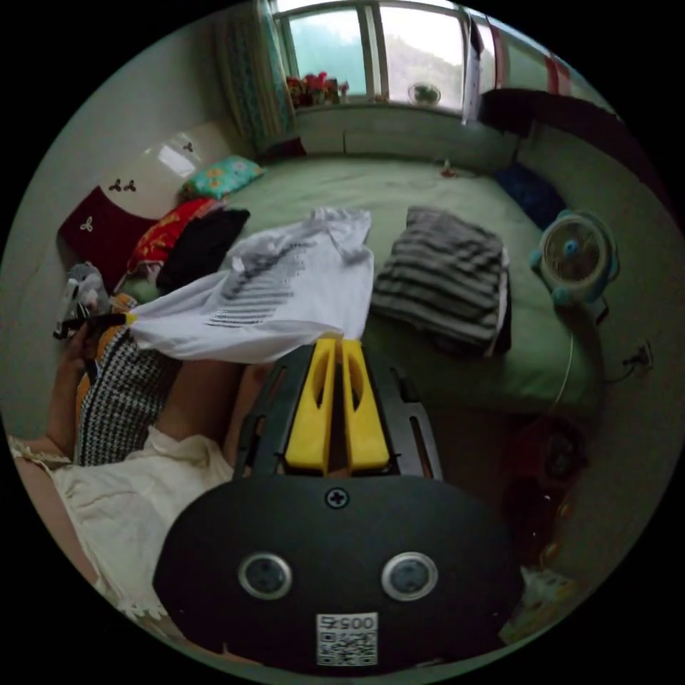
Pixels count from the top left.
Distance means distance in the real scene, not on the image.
[INFO] range the point at <264, 175> to the point at <342, 191>: 34.4 in
[INFO] sensor-to-point at <380, 278> distance: 16.5 in
[INFO] 3D dist the point at <189, 205> to the point at <459, 359>: 58.5 in
[INFO] the point at <264, 175> depth value: 42.6 in
[INFO] closer: the point at <437, 257> or the point at <225, 205>: the point at <437, 257>
[INFO] camera-to-point at <189, 205> distance: 30.3 in
